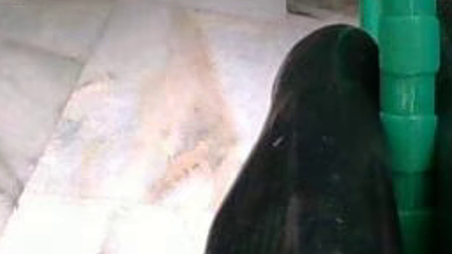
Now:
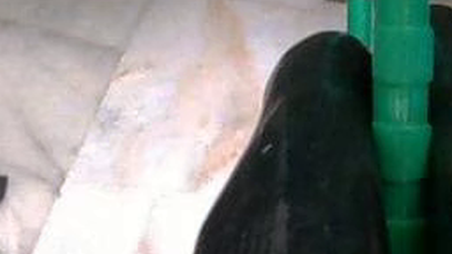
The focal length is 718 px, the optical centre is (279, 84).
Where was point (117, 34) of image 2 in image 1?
[79, 44]
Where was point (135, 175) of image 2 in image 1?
[95, 186]
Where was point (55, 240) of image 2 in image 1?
[12, 252]
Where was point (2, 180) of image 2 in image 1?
out of view
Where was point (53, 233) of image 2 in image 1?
[10, 245]
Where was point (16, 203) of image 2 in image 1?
out of view
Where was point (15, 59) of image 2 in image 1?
out of view
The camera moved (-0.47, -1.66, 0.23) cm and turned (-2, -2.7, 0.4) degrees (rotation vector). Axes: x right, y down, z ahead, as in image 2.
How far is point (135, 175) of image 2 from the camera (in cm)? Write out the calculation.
Match in image 1: (95, 186)
Lens distortion: small
Without the rotation = (95, 186) rotated by (2, 2.7, -0.4) degrees = (132, 161)
Parallax in y = 161 - 175 = -14 px
Pixels from centre = 161 - 84 = 77 px
Depth = (focal length · move down - pixels from centre · move ahead) / parallax = (718 · (-1.66) - 77 · 0.23) / (-14) = (-1191.88 - 17.71) / (-14) = -1209.59 / (-14) = 86.4 cm
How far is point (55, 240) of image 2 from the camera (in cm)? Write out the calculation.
Match in image 1: (12, 252)
Lens distortion: small
Without the rotation = (12, 252) rotated by (2, 2.7, -0.4) degrees = (53, 225)
Parallax in y = 225 - 240 = -15 px
Pixels from centre = 225 - 84 = 141 px
Depth = (focal length · move down - pixels from centre · move ahead) / parallax = (718 · (-1.66) - 141 · 0.23) / (-15) = (-1191.88 - 32.43) / (-15) = -1224.31 / (-15) = 81.6 cm
